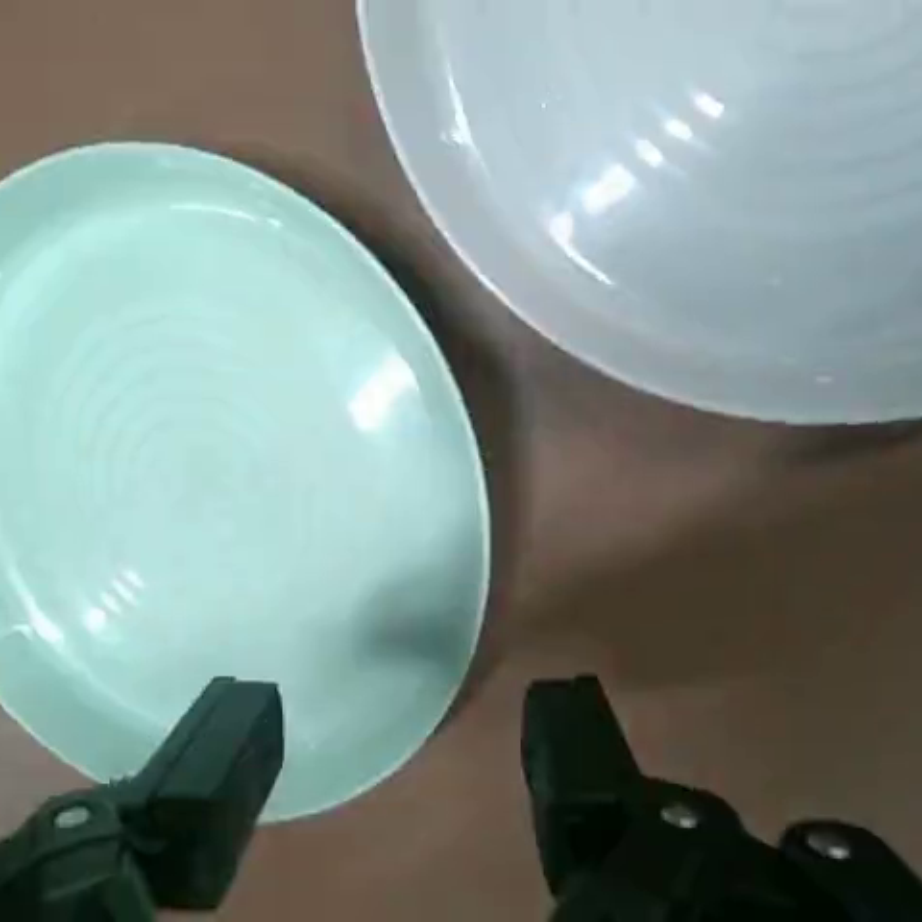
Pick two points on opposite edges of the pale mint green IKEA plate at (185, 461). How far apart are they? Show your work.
Physical span ≈ 18.4 cm
Edges: (30, 165), (346, 798)
Span in pixels = sqrt((346 - 30)^2 + (798 - 165)^2) = 707 px
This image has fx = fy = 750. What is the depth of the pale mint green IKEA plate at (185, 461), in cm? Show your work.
Distance from the camera = focal length * physical span / span in pixels = 750 * 18.4 / 707 = 19.5 cm
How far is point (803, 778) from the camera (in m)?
0.180
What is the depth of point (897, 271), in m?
0.150
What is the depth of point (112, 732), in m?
0.234
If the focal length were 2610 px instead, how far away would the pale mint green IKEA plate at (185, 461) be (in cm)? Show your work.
Distance from the camera = focal length * physical span / span in pixels = 2610 * 18.4 / 707 = 67.9 cm
